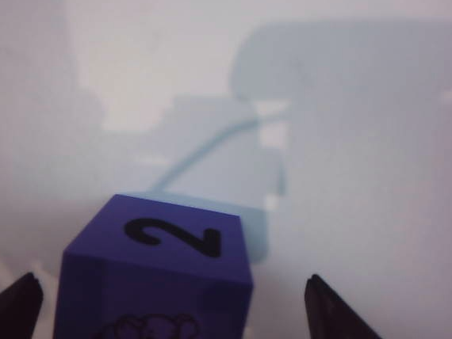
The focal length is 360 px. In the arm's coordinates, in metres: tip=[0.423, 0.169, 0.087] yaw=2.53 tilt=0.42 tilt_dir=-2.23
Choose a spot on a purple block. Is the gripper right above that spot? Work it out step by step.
Purple block: pixel (156, 276)
Spot straight below the gripper: (173, 287)
Offset right in the picture ≈ -0.004 m
Offset up in the picture ≈ 0.004 m
Picture right, in the arm's axes = (cos(yaw), sin(yaw)) = (cos(2.53), sin(2.53)) = (-0.819, 0.574)
Picture up, in the arm's axes = (-sin(yaw), cos(yaw)) = (-0.574, -0.819)
Move = offset right × picture right + offset up × picture up = -0.004 × (-0.819, 0.574) + 0.004 × (-0.574, -0.819) = (0.001, -0.006) m
New position = tip + move = (0.423, 0.169) + (0.001, -0.006) = (0.424, 0.163) m
Distance to move = √(0.001² + (-0.006)²) = 0.006 m
Lined up (within 0.02 m)? 0.006 < 0.02, so yes
